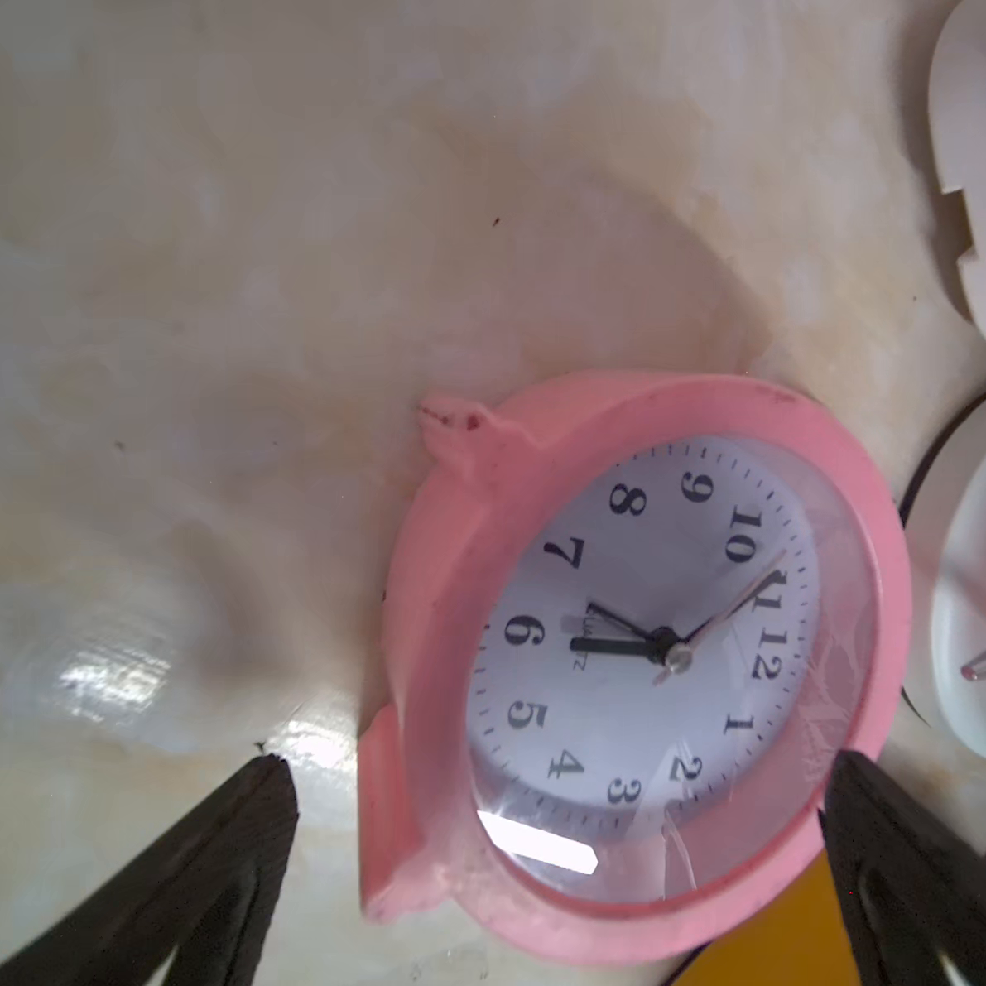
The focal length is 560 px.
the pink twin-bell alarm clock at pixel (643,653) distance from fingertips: 2.7 cm
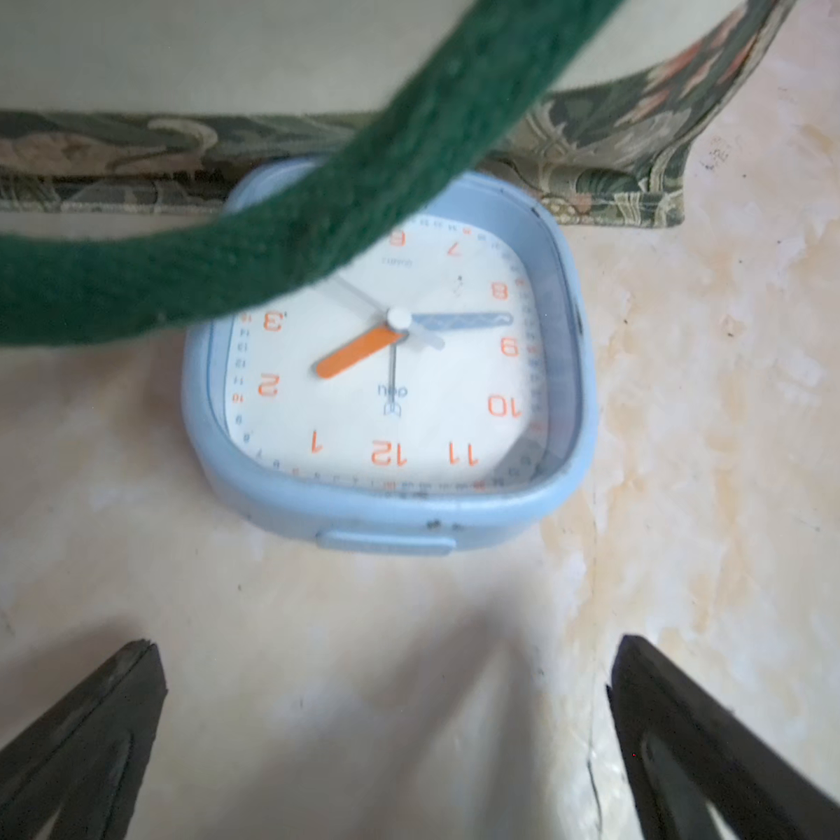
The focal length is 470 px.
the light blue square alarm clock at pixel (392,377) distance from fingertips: 5.8 cm
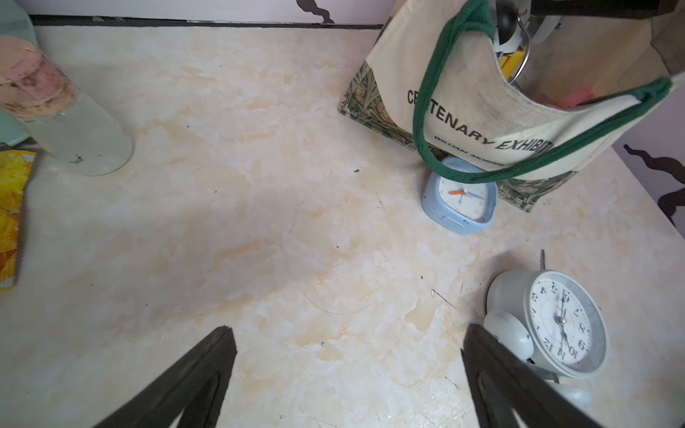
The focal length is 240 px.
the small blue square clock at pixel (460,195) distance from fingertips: 29.0 cm
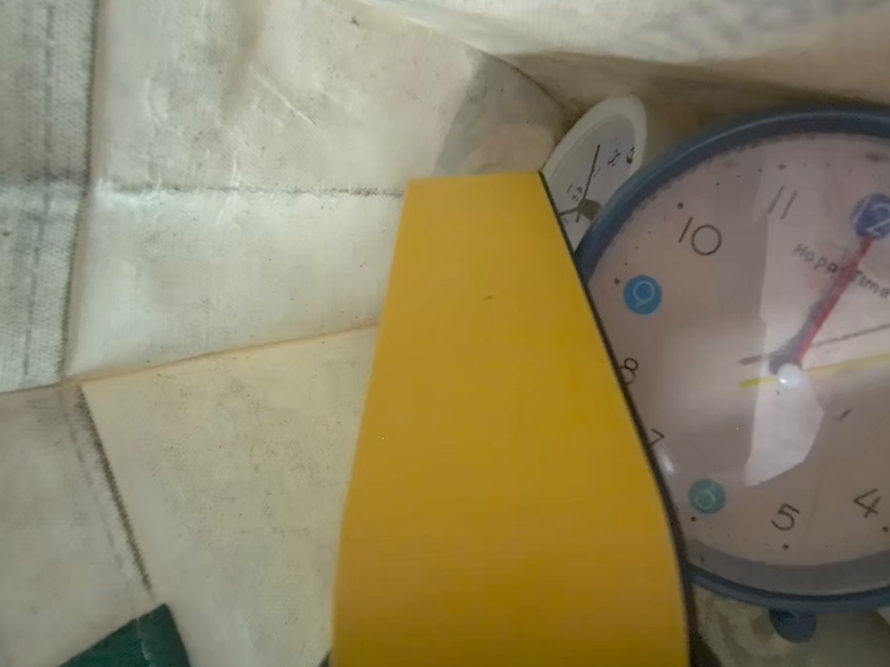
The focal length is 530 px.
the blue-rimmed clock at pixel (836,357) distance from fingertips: 9.5 cm
